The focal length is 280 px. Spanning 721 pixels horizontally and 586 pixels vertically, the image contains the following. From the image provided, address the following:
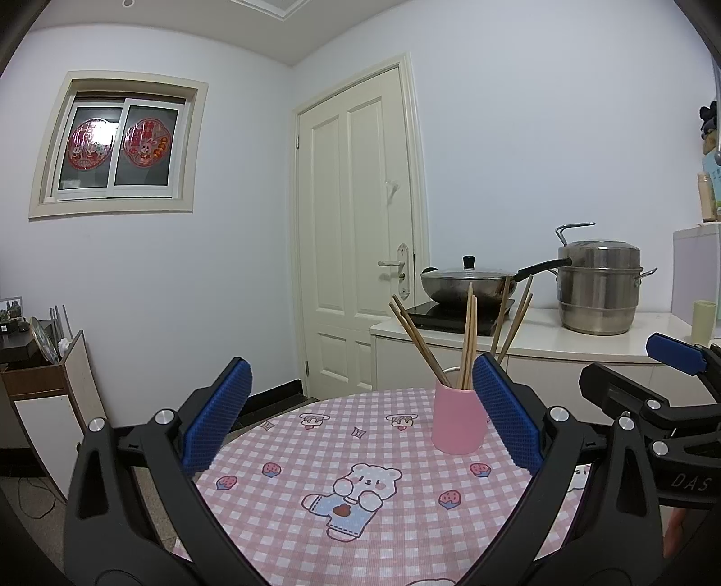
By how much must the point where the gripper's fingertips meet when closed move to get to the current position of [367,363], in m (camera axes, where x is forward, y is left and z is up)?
(1.329, -0.025, -0.426)

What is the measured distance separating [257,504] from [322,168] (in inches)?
63.94

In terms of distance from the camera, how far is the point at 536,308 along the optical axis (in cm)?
89.6

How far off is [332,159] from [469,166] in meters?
0.81

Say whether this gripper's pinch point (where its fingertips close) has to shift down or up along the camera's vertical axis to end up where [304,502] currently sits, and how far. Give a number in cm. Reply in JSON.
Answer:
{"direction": "down", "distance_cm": 22.0}

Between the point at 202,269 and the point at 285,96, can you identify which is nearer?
the point at 202,269

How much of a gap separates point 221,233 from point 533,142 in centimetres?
160.6

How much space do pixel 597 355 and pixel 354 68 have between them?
179.2cm

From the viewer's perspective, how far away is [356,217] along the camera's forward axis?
143.0 centimetres

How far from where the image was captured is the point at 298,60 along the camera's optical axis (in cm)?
163.1

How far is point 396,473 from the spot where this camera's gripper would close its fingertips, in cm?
26.9

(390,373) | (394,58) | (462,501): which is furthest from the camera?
(394,58)

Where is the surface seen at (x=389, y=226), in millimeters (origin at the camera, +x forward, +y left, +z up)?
(1302, -121, 245)

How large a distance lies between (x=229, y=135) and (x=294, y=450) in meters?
1.72

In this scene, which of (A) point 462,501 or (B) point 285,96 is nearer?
(A) point 462,501

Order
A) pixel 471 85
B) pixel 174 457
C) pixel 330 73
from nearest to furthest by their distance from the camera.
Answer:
pixel 174 457, pixel 471 85, pixel 330 73

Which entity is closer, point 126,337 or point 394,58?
point 126,337

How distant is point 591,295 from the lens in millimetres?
523

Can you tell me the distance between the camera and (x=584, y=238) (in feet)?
2.52

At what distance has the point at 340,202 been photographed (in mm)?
1489

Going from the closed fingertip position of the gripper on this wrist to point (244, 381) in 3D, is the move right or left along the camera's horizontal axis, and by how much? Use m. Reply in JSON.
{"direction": "left", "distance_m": 0.050}

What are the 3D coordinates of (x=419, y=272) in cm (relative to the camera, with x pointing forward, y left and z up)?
(121.3, -24.7, 2.6)

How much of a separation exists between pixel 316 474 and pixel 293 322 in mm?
1572

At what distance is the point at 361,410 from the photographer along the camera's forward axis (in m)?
0.46

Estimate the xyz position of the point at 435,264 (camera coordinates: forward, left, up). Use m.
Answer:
(1.175, -0.308, 0.059)

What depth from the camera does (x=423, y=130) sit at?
3.734 ft

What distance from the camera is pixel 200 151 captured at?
1.29 metres
